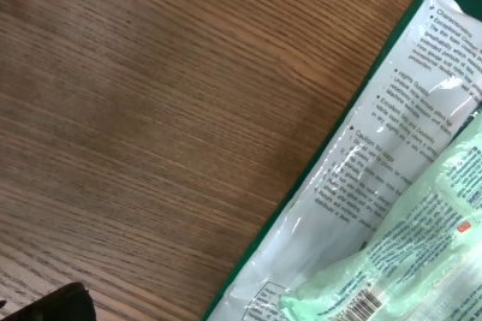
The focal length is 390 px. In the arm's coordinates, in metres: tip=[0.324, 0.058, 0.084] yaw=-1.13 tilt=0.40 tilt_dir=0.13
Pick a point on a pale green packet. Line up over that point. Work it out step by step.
Pale green packet: pixel (398, 303)
Going straight down, the gripper lands at: (269, 221)
Gap right in the image ≈ 0.052 m
Gap up in the image ≈ -0.028 m
Image right, in the arm's axes = (cos(yaw), sin(yaw)) = (cos(-1.13), sin(-1.13)) = (0.427, -0.904)
Image up, in the arm's axes = (-sin(yaw), cos(yaw)) = (0.904, 0.427)
Move = gap right × image right + gap up × image up = 0.052 × (0.427, -0.904) + (-0.028) × (0.904, 0.427) = (-0.003, -0.059) m
Target = tip + move = (0.324, 0.058) + (-0.003, -0.059) = (0.321, -0.001) m
Length of the move = √((-0.003)² + (-0.059)²) = 0.059 m
Lined up to begin with (within 0.02 m)? 0.059 ≥ 0.02, so no
